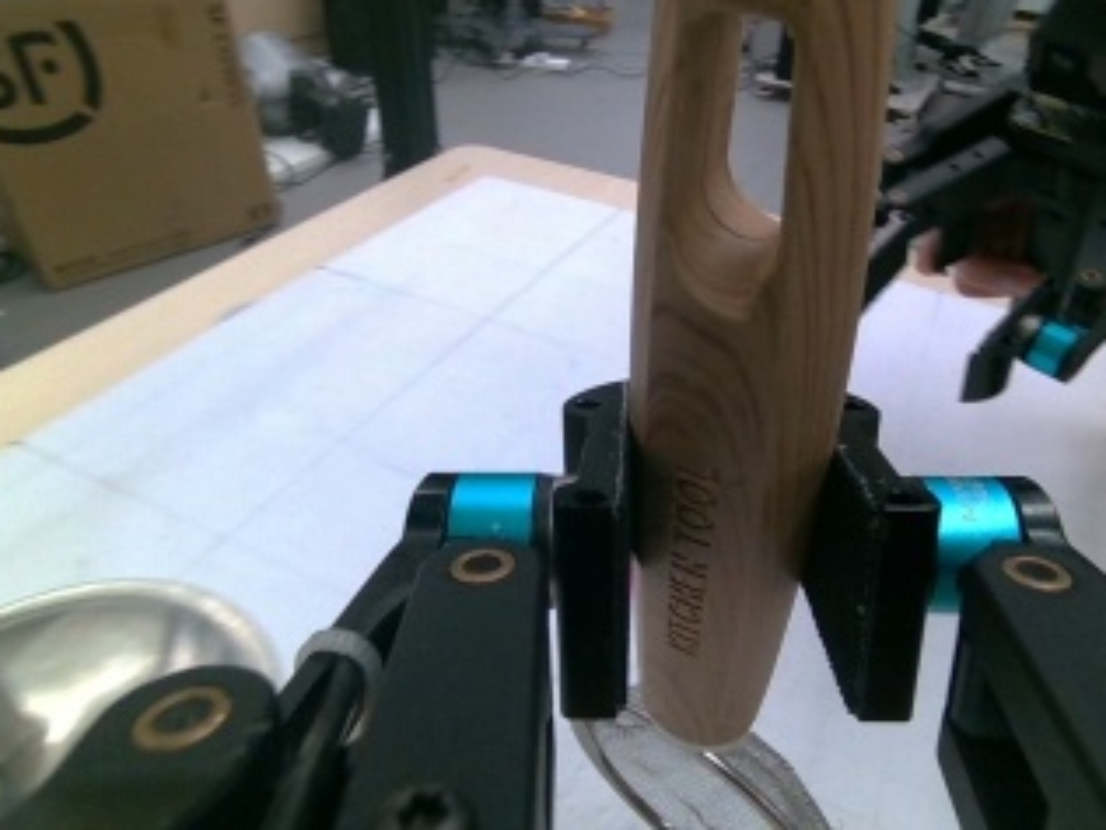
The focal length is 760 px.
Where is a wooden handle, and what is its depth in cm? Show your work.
Position in the image: (747, 278)
Edge pixels: (635, 354), (844, 372)
Apparent span = √((844 − 635)² + (372 − 354)²) = 210 px
Real span ≈ 2.3 cm
Depth = focal length × real span ÷ apparent span = 760 × 2.3 ÷ 210 = 8.3 cm
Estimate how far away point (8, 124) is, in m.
1.411
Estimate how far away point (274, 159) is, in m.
2.081
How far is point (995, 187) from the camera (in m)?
0.266
